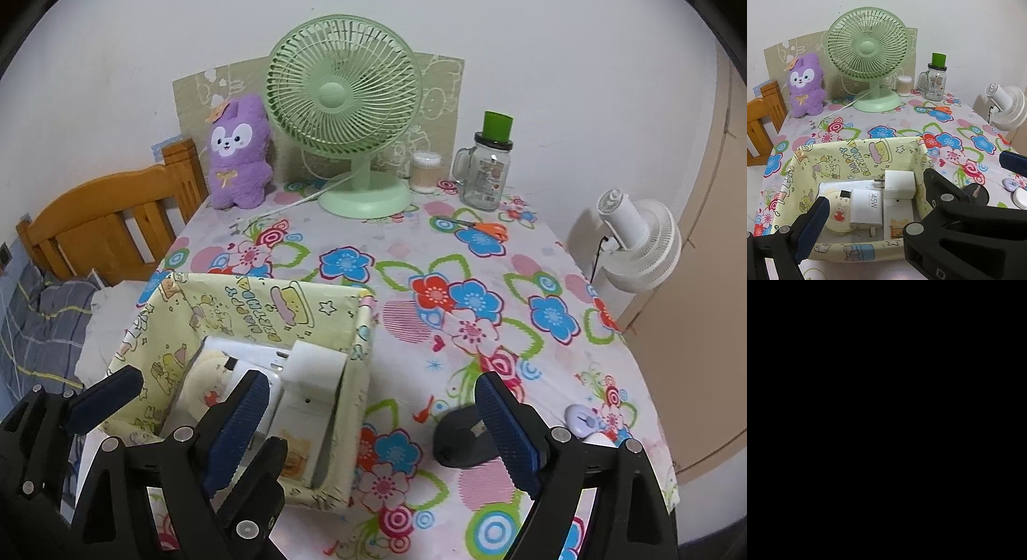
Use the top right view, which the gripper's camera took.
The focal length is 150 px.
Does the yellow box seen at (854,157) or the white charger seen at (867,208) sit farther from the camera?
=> The yellow box
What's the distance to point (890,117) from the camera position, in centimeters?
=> Approx. 45.5 cm
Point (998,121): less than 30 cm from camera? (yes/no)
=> No
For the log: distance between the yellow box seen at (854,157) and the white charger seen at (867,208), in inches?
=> Approx. 3.1 in
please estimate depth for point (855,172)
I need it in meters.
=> Approx. 0.246 m
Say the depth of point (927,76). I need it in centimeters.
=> Approx. 51.9 cm
